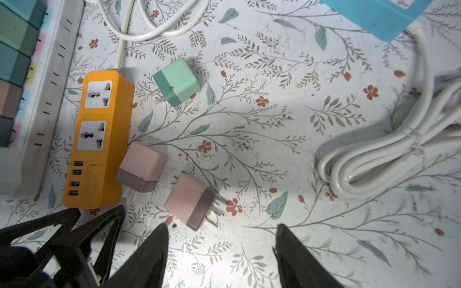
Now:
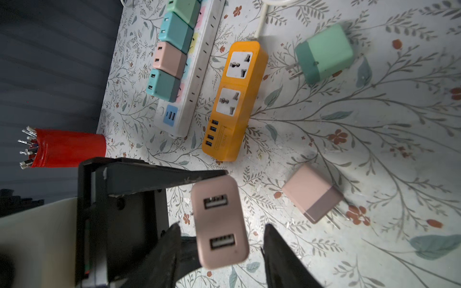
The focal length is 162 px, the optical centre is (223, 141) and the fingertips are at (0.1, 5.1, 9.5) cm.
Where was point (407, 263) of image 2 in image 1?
[269, 229]
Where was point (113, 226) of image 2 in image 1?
out of view
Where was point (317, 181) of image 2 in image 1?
[194, 189]
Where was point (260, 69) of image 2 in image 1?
[126, 97]
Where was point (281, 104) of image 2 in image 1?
[154, 128]
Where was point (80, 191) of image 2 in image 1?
out of view
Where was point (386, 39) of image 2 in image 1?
[217, 70]
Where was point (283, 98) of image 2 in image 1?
[155, 122]
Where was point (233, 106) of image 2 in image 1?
[100, 138]
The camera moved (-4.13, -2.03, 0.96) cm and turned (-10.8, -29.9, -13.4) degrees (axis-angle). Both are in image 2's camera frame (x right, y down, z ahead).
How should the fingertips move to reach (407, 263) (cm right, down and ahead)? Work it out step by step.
Same point in image 1: (269, 229)
Lens distortion: small
Without the rotation = (269, 229) rotated by (10.8, 29.9, 13.4) degrees = (349, 232)
Disparity in x = 349 - 407 = -58 px
Pixels from centre = 349 - 223 = 126 px
Depth = (focal length · move right - pixels from centre · move ahead) / disparity = (162 · (-4.13) - 126 · 0.96) / (-58) = (-669.06 - 120.96) / (-58) = -790.02 / (-58) = 13.6 cm
Right of the camera ≈ 15.5 cm
Down from the camera ≈ 9.6 cm
From the fingertips = (right, down, depth) - fingertips = (15.5, 9.6, 13.6) - (0.1, 5.1, 9.5) = (15.4, 4.5, 4.1) cm
Would closing now pinch that exact spot? no
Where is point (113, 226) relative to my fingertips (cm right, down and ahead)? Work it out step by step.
Same point in image 1: out of view, so can't triangulate
Estimated depth ≈ 10.8 cm
Right of the camera ≈ -7.3 cm
Down from the camera ≈ 5.3 cm
From the fingertips = (right, down, depth) - fingertips = (-7.3, 5.3, 10.8) - (0.1, 5.1, 9.5) = (-7.4, 0.2, 1.3) cm
Would closing now pinch that exact spot? no
